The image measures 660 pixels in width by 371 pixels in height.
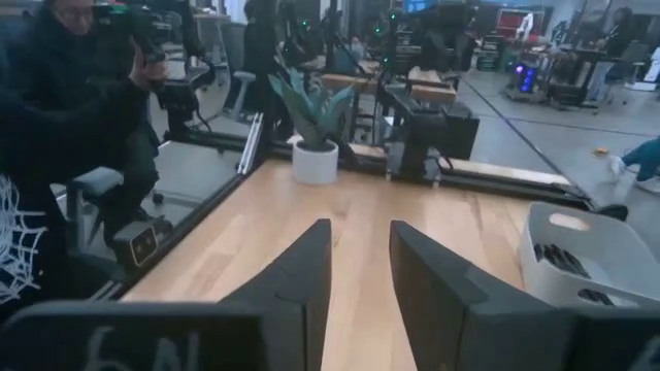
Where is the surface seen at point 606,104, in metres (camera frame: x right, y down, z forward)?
(4.188, -1.196, 4.988)

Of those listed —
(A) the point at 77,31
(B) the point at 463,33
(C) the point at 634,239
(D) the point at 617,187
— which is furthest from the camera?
(D) the point at 617,187

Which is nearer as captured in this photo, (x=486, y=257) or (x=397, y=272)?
(x=397, y=272)

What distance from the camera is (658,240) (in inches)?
84.38

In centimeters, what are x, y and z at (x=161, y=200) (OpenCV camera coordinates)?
(-99.0, 9.7, 196.7)

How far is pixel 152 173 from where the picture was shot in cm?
150.2

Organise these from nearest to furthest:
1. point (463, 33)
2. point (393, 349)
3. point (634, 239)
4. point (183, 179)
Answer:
1. point (393, 349)
2. point (634, 239)
3. point (463, 33)
4. point (183, 179)

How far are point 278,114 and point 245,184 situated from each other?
19.9 cm

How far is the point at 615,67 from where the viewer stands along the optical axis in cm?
457.3

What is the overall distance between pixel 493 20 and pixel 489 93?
1101 mm

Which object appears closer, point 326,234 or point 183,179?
point 326,234

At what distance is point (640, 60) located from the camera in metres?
4.495

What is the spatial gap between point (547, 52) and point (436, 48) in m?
5.188

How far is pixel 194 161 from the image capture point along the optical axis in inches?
94.77

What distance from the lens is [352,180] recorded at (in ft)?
2.473

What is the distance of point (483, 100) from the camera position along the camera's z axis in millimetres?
4979

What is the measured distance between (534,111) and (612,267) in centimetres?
494.5

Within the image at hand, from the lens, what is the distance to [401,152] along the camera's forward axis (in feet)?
2.529

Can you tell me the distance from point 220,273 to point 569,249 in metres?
0.555

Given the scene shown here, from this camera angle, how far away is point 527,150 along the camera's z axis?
3363 mm

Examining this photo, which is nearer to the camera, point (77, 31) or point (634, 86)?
point (77, 31)

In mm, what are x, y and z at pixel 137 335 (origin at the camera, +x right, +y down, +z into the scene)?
(-21, 16, 36)

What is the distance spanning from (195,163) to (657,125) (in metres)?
5.550
